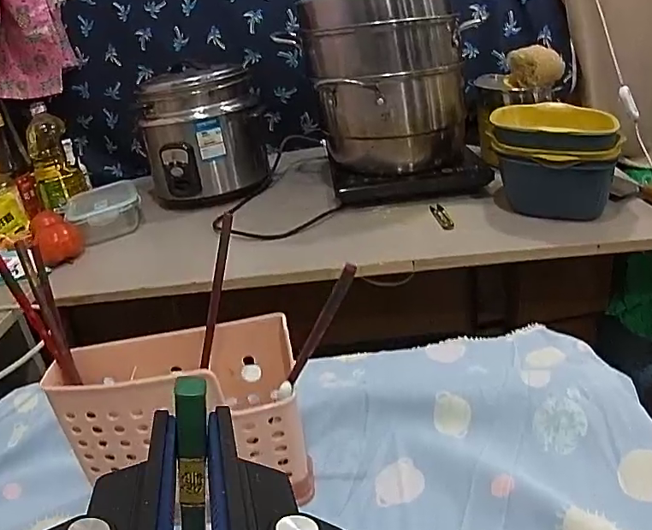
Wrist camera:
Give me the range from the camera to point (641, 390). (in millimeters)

approx. 905 millimeters

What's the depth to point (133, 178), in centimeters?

approx. 133.9 centimeters

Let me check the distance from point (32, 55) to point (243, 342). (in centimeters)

approx. 105.0 centimeters

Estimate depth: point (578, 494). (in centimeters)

approx. 35.4 centimeters

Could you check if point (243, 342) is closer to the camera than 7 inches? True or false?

false

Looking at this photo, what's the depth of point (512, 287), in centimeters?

approx. 86.5 centimeters

